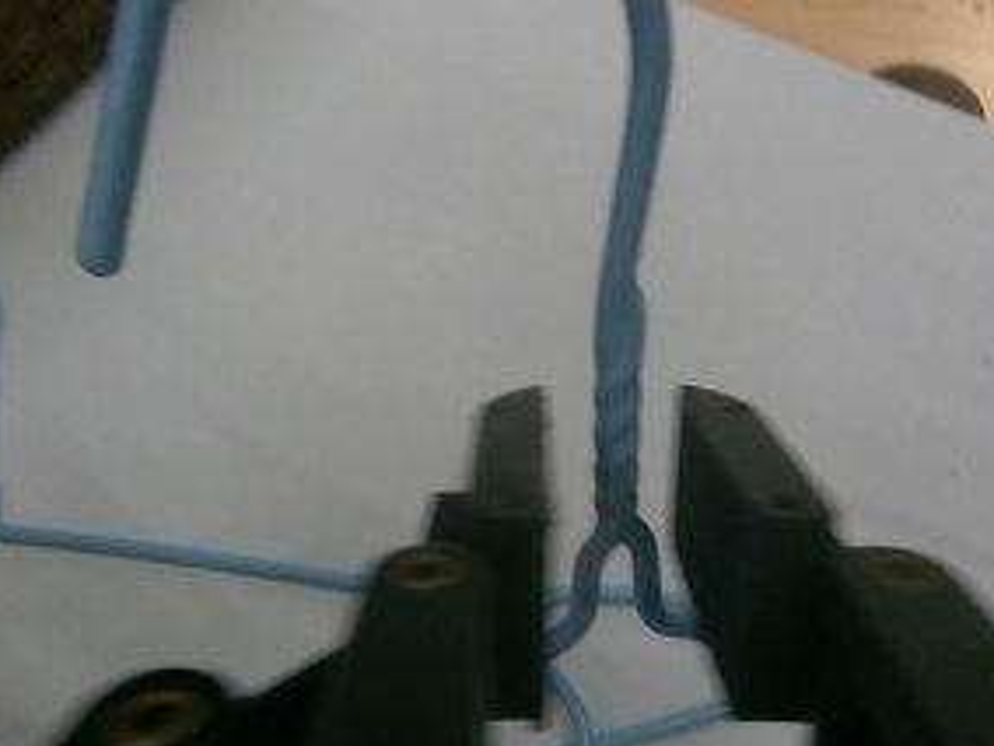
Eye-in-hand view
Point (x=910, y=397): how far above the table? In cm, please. 0 centimetres
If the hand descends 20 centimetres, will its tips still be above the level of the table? no
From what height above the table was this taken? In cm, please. 21 centimetres
